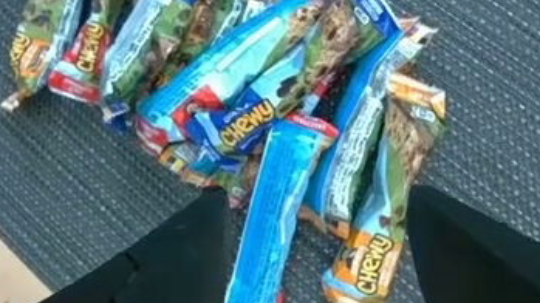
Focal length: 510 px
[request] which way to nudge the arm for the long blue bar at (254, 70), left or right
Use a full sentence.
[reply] With the gripper as reference, the long blue bar at (254, 70) sits to the left.
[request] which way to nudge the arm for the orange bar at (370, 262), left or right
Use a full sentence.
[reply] With the gripper as reference, the orange bar at (370, 262) sits to the right.
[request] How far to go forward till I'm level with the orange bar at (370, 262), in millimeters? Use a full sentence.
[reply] For the fingertips to be even with the orange bar at (370, 262), the arm must advance 137 millimeters.
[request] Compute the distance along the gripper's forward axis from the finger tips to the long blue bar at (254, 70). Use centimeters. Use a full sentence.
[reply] Counting only the direction the gripper points, the long blue bar at (254, 70) is ahead of the jaw tips by 17.8 centimeters.
